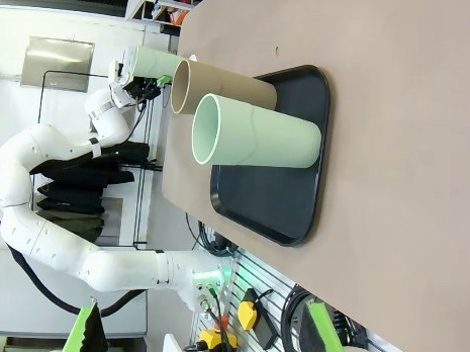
What's the span of the mint green cup located at (235,133) along its longest direction? I need it in metres. Tell me briefly.

0.173 meters or so.

The mint green cup located at (235,133) width? I need it in metres. Tell me briefly.

I'd estimate 0.073 meters.

i need the depth for the mint green cup located at (235,133)
I need it in metres. Tell me briefly.

Its depth is about 0.410 meters.

Estimate the distance from the camera to the black tray located at (268,199). I need it in metres. Tell me briefly.

0.594 meters from the camera.

